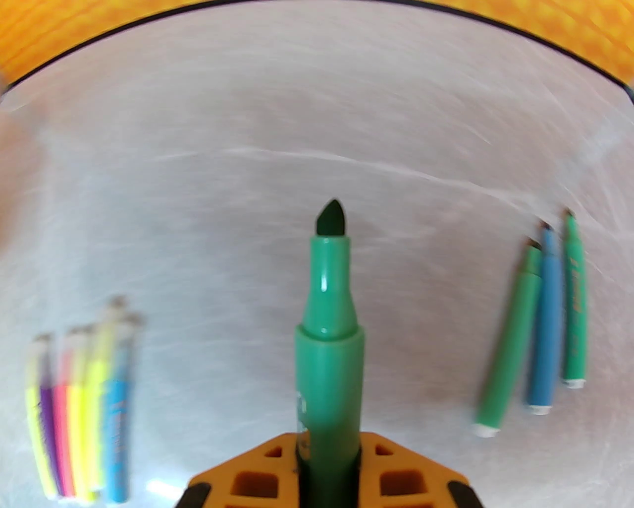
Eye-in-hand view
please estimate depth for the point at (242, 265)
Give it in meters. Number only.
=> 0.191
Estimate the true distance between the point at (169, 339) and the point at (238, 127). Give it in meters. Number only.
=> 0.151
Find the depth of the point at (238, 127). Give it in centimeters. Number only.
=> 21.7
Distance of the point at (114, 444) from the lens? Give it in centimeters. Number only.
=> 15.6
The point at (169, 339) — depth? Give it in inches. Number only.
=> 7.1
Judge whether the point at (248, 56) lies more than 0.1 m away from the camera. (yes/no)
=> yes
